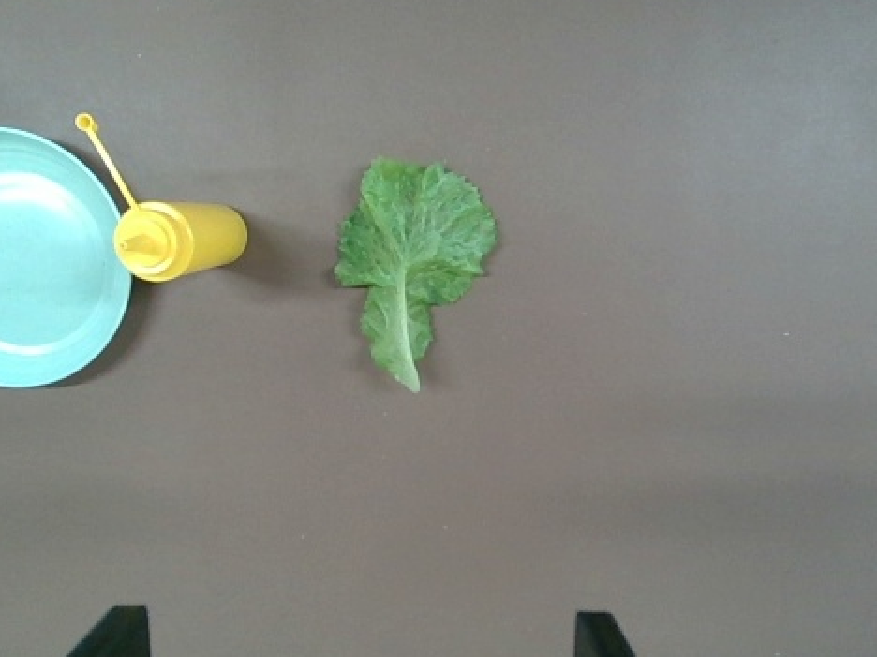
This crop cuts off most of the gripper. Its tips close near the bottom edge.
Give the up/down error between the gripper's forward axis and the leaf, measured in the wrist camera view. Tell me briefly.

Jog 10.9 centimetres up.

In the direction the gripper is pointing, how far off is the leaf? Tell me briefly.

40.1 centimetres from the fingertips.

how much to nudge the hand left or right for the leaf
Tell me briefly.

Something like 1.6 centimetres to the right.

